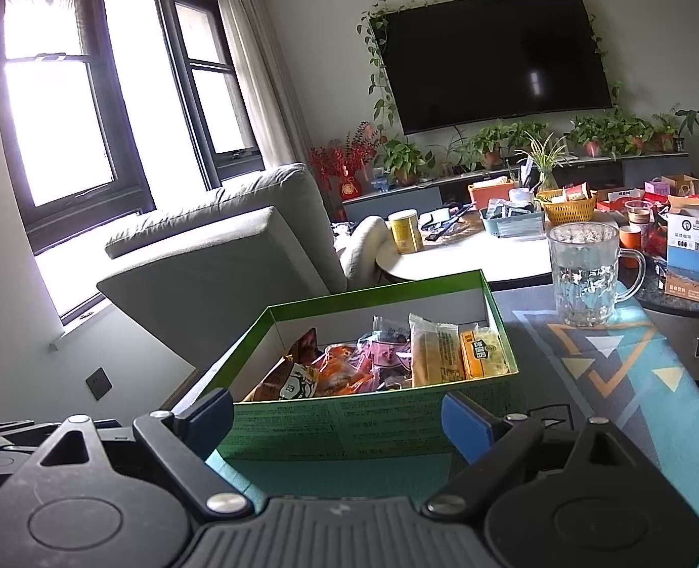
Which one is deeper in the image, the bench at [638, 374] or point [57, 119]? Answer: point [57, 119]
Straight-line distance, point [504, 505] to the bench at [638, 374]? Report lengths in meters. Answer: 0.325
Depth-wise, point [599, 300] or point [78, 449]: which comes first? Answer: point [78, 449]
